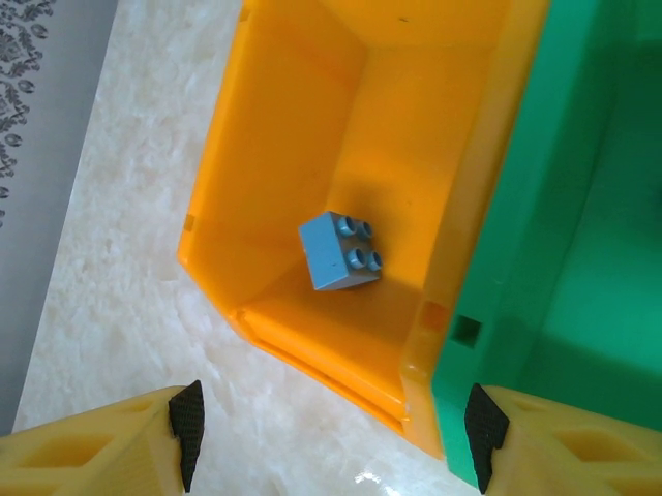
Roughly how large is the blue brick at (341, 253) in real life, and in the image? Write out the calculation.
True span ≈ 3.5 cm
Opposite edges: (330, 212), (350, 286)
Span in pixels = √((350 - 330)² + (286 - 212)²) = 77 px
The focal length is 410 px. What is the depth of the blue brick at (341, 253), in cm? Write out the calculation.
Distance = focal length · true span / span in pixels = 410 · 3.5 / 77 = 18.6 cm
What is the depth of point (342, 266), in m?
0.18
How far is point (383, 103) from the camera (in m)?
0.21
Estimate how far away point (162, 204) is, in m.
0.33
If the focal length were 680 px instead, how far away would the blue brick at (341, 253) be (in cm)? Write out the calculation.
Distance = focal length · true span / span in pixels = 680 · 3.5 / 77 = 30.9 cm
